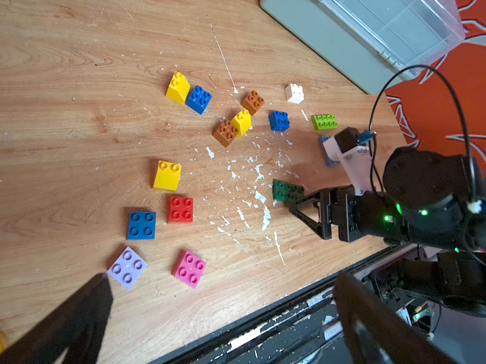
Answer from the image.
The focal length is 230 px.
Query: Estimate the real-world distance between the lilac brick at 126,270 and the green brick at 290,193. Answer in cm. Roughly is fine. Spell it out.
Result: twenty-eight centimetres
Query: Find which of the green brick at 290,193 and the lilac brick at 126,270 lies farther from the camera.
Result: the green brick
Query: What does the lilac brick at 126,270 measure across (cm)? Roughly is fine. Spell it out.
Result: three centimetres
